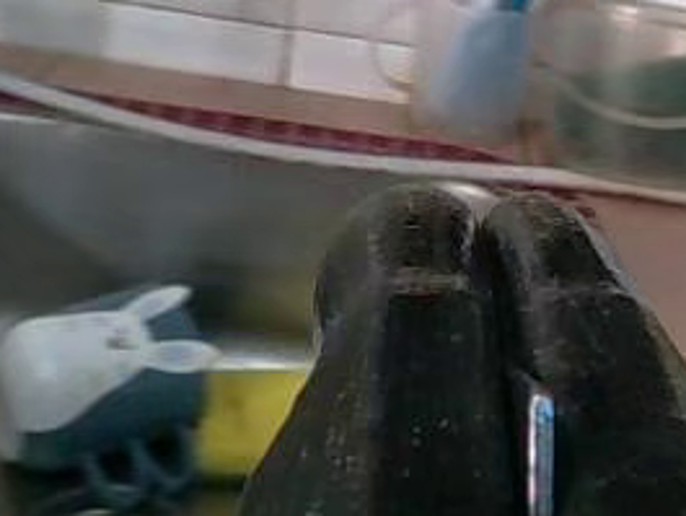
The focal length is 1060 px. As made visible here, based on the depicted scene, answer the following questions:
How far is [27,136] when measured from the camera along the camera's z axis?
0.57 metres

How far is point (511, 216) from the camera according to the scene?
0.09 m

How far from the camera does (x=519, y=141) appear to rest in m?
0.57

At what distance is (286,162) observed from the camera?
558mm

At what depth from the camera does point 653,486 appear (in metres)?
0.06

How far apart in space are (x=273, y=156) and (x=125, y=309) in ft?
0.36

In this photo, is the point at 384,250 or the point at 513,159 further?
the point at 513,159

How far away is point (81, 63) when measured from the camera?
2.049 feet

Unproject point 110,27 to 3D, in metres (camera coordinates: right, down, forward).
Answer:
(-0.140, -0.139, 0.627)

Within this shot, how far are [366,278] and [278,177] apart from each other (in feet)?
1.60

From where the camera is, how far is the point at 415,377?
6.7 centimetres

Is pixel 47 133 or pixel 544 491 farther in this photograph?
pixel 47 133

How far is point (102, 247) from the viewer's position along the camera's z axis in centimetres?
59.5

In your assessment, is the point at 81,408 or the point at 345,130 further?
the point at 345,130

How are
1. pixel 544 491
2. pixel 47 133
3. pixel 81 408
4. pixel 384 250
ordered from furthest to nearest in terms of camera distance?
pixel 47 133, pixel 81 408, pixel 384 250, pixel 544 491

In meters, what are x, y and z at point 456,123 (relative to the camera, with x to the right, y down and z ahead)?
(0.063, -0.075, 0.568)

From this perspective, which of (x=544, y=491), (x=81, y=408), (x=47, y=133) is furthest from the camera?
(x=47, y=133)

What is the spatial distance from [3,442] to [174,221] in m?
0.14

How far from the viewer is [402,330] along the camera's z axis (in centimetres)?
7.1

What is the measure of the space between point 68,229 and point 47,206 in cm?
1.7

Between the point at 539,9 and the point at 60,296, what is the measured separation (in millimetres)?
312

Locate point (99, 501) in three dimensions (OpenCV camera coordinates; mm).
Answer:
(-116, 116, 522)

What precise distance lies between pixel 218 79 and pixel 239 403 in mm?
195
